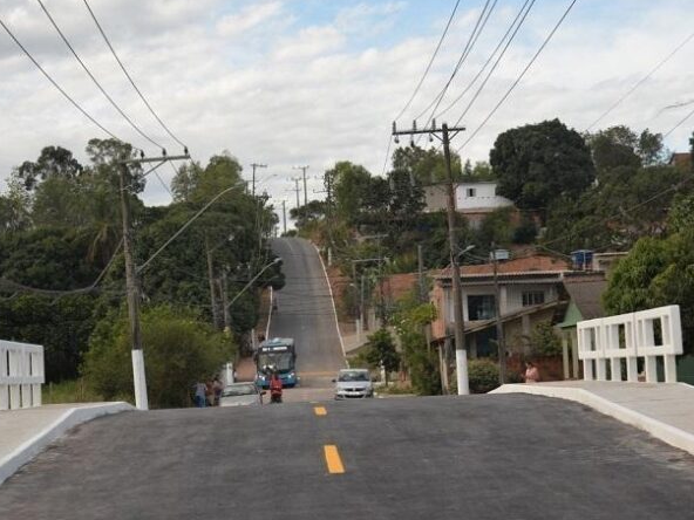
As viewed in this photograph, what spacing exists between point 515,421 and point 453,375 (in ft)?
137

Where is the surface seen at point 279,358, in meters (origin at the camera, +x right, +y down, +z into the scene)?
(-4.25, 6.25, 73.29)

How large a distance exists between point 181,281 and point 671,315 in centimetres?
6188

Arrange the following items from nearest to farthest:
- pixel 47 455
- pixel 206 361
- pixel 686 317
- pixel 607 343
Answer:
1. pixel 47 455
2. pixel 607 343
3. pixel 686 317
4. pixel 206 361

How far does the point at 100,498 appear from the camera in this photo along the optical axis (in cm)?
1116

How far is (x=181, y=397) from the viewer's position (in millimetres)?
42895

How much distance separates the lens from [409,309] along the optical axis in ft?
220

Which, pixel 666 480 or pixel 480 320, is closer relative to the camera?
pixel 666 480

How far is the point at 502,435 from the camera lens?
14.4 m

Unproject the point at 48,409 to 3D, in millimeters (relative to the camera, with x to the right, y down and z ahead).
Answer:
(-4740, 2375, 18476)

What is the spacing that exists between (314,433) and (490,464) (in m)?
3.25

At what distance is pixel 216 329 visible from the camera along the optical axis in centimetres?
6081

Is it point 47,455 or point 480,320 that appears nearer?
point 47,455

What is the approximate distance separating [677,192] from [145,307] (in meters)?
33.5

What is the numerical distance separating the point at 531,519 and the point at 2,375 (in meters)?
12.1

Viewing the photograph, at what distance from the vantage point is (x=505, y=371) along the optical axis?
163 ft

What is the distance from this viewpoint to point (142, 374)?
118ft

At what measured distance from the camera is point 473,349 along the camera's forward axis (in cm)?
6519

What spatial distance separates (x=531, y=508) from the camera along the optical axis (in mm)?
10003

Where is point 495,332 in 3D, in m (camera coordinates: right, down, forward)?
(8.16, 3.97, 63.78)

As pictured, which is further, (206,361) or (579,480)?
(206,361)

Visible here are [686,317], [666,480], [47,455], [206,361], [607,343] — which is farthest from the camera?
[206,361]

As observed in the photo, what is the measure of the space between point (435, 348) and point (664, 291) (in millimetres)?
33283
